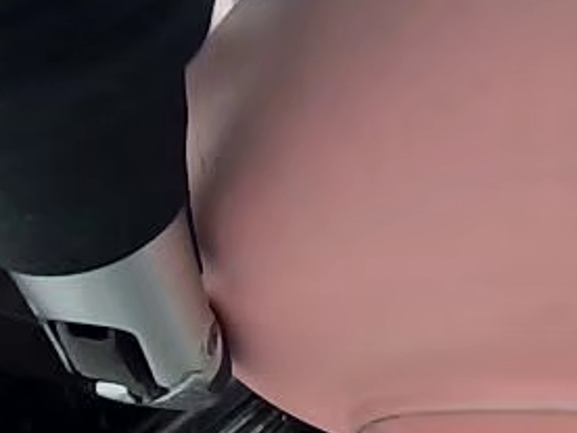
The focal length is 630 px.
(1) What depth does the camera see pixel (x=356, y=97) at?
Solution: 6.3 centimetres
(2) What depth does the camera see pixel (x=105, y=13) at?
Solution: 5.1 centimetres
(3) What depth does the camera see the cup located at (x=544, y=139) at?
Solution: 5.4 centimetres
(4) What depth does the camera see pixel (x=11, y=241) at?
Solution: 5.8 centimetres
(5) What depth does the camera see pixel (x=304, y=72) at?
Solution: 6.7 centimetres
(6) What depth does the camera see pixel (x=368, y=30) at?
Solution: 6.3 centimetres
